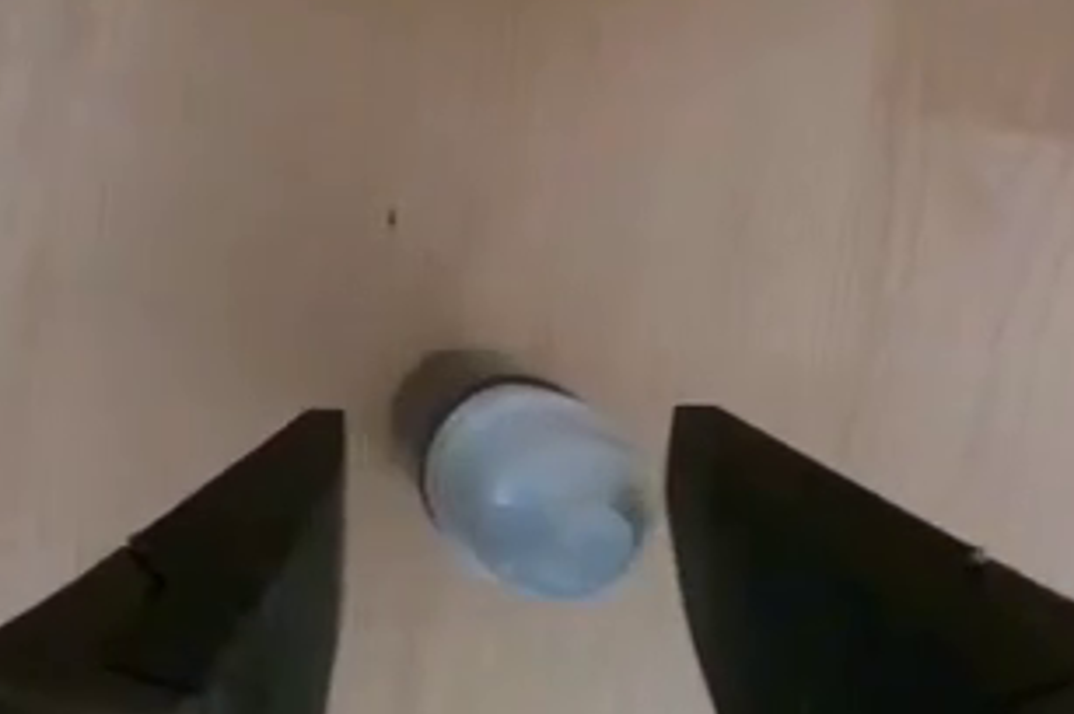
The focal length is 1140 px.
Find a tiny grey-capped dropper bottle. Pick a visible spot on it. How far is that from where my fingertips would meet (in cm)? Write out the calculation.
Where the fingertips would meet: pixel (480, 462), depth ≈ 11.0 cm
Tiny grey-capped dropper bottle: pixel (523, 460), depth ≈ 10.0 cm
Ahead = object depth − fingertip depth = 10.0 − 11.0 = -1.0 cm
Right of the fingertips ≈ 0.3 cm
Down from the fingertips ≈ -0.2 cm
Straight-line distance = √(ahead² + right² + down²) = √((-1.0)² + 0.3² + (-0.2)²) = 1.1 cm
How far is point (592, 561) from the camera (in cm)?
9.7
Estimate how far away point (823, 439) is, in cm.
14.1
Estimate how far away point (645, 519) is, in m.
0.099
